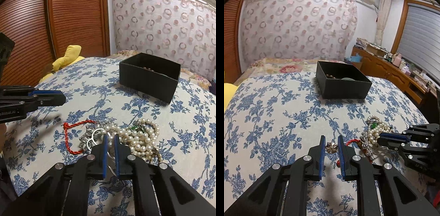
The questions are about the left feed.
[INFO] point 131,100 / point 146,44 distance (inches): 80
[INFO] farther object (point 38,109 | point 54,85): point 54,85
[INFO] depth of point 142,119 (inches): 6
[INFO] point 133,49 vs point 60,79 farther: point 133,49
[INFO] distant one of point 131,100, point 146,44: point 146,44
